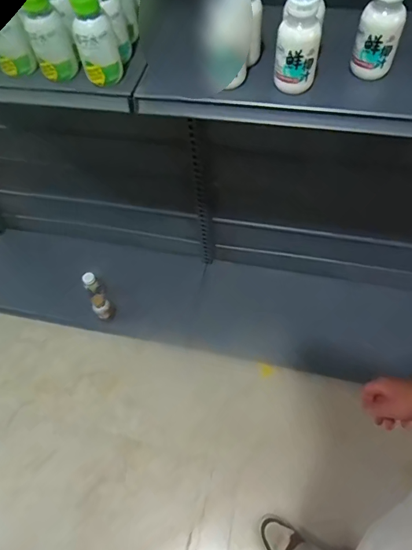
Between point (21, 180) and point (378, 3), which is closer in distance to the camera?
point (378, 3)

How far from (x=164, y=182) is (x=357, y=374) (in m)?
1.094

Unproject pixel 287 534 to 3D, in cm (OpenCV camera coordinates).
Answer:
(22.7, 72.3, 115.6)

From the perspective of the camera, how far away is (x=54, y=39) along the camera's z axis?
641 mm

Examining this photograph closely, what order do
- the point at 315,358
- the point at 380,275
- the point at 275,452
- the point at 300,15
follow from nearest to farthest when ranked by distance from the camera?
1. the point at 300,15
2. the point at 275,452
3. the point at 380,275
4. the point at 315,358

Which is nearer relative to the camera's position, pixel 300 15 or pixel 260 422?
pixel 300 15

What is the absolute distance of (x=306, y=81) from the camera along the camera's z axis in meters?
0.598

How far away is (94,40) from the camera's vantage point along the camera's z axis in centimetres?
60.1

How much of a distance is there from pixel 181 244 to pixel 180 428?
2.260ft

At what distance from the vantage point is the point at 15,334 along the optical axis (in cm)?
162.9

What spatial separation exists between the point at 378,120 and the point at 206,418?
1.093 meters

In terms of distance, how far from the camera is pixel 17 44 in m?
0.657

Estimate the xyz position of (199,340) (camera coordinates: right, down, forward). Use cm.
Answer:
(-2.8, 29.5, 185.4)

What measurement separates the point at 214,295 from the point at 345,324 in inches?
21.94

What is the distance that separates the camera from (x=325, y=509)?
1209 millimetres

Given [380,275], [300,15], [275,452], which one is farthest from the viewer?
[380,275]

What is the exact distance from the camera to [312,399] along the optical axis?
130.5 centimetres

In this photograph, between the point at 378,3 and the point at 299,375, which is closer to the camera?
the point at 378,3

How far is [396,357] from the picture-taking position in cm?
156.7

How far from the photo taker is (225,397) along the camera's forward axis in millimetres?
1390

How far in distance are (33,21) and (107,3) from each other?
11.5cm

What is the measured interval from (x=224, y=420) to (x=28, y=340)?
83.8 cm

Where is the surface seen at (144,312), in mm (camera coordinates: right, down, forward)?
(-277, 171, 1849)
